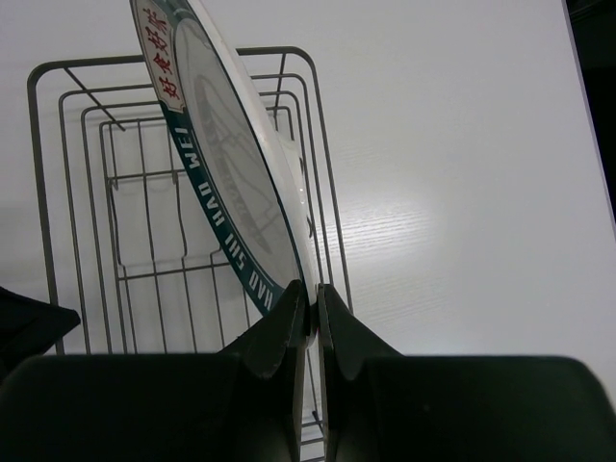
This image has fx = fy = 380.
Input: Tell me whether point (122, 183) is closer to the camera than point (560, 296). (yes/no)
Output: Yes.
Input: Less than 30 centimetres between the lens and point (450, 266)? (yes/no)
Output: No.
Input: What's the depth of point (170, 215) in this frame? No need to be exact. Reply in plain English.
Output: I'd estimate 43 centimetres.
